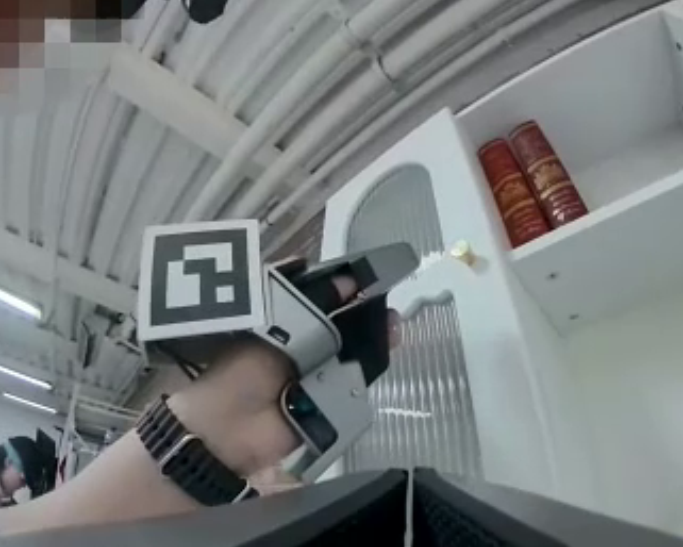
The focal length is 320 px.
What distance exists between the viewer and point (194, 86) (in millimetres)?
1421

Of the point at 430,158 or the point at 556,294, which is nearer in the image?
the point at 556,294

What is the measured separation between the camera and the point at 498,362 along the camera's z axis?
249 millimetres

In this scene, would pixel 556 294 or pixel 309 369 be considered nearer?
pixel 309 369

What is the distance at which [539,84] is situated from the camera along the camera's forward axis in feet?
1.361

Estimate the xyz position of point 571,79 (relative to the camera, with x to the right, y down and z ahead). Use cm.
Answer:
(34.1, -32.4, 39.4)

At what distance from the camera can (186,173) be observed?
1.812 m

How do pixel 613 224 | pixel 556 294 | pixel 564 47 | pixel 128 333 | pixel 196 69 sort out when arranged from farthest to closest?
pixel 128 333
pixel 196 69
pixel 564 47
pixel 556 294
pixel 613 224

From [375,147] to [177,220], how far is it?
146.8 cm

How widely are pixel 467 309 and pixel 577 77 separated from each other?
17.27 inches

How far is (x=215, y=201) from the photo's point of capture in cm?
146.3

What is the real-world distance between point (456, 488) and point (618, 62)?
2.050 ft

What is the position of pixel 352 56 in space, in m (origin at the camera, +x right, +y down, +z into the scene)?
(0.007, -0.701, 0.968)

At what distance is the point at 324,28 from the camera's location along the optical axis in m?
1.200

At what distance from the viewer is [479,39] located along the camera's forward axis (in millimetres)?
859

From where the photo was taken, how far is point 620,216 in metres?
0.228

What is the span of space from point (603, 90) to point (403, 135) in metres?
0.851

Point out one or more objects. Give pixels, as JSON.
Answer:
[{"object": "door", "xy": [424, 252]}]
